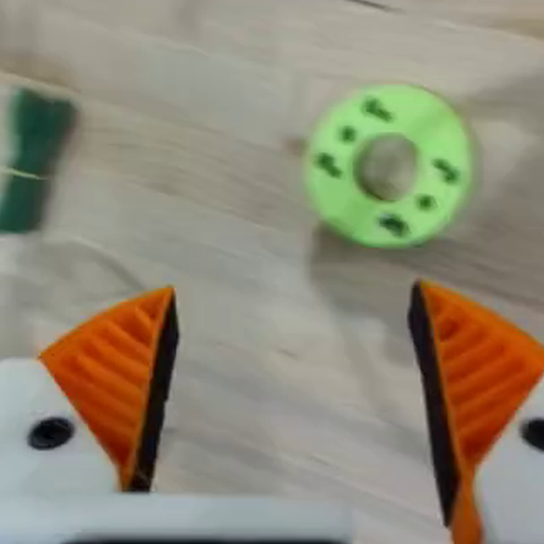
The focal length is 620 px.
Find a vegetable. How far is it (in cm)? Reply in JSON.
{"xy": [33, 160], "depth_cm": 40.1}
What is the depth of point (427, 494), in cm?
38.5
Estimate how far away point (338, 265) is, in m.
0.373
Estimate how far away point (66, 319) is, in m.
0.433
